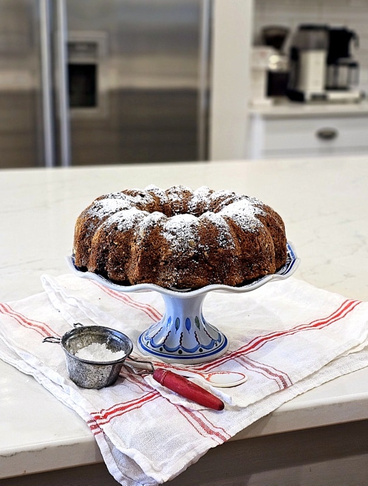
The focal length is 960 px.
Q: How long is the cake crust near <179, 237> physically?
(A) 24.6 cm (B) 14.8 cm
A: A
Q: Which one is farther, camera-wise: the coffee maker near <308, 63> or the cake crust near <179, 237>?
(A) the coffee maker (B) the cake crust
A: A
Q: Roughly how long would you say the cake stand near <187, 316> is?
(A) 26.6 cm (B) 52.4 cm
A: A
Q: Do you know how wide the red sifter handle near <187, 389> is?
(A) 1.9 cm (B) 3.4 cm
A: A
Q: Actual length of the coffee maker near <308, 63>, please.
(A) 17.8 cm (B) 32.0 cm
A: B
